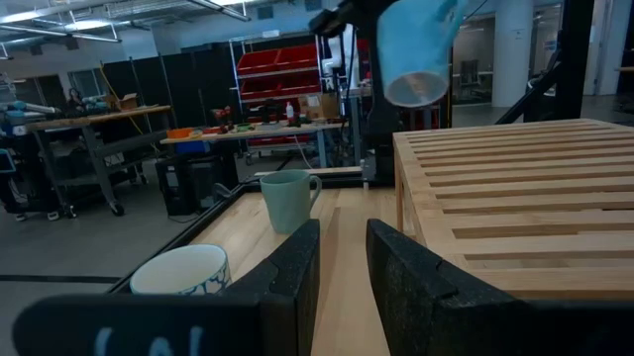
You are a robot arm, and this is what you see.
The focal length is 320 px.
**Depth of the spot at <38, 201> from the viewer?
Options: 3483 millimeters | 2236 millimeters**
3483 millimeters

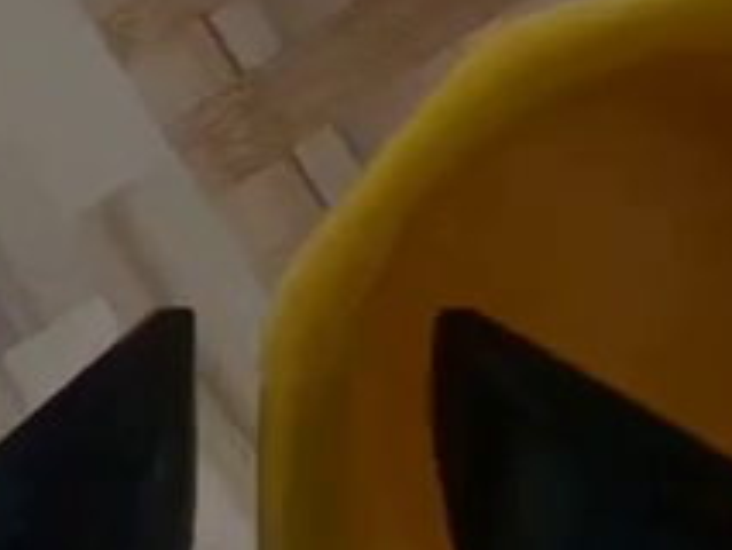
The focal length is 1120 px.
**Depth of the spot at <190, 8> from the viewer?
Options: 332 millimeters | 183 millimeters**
183 millimeters

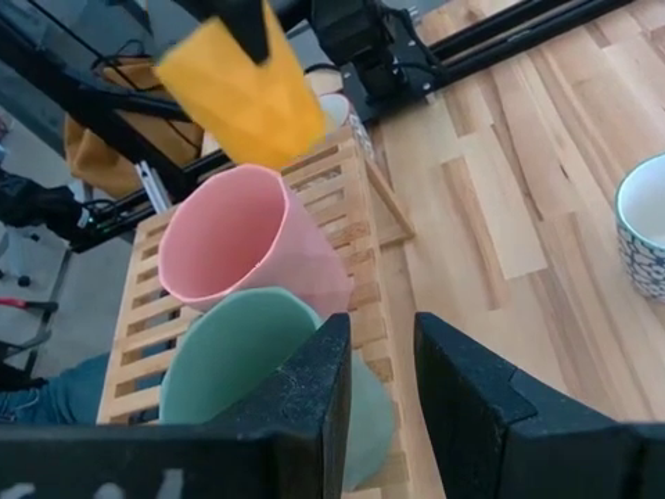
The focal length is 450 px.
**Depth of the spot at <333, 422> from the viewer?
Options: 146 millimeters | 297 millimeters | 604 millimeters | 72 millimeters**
72 millimeters

